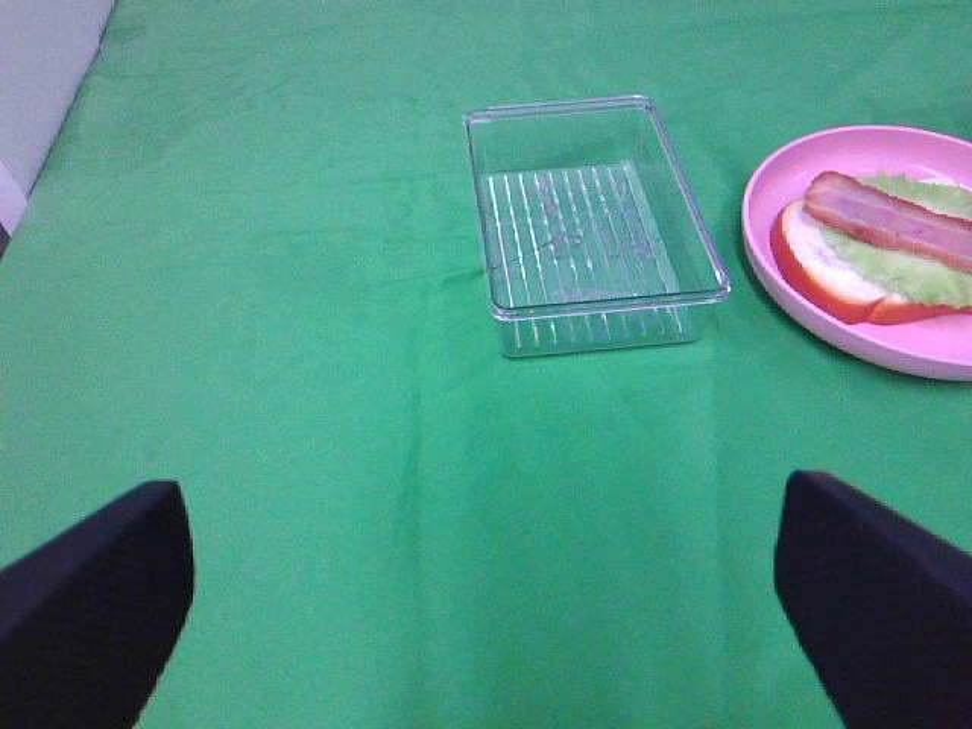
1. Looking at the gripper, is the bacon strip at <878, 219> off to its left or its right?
Right.
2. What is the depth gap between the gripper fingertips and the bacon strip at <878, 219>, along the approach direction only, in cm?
35.7 cm.
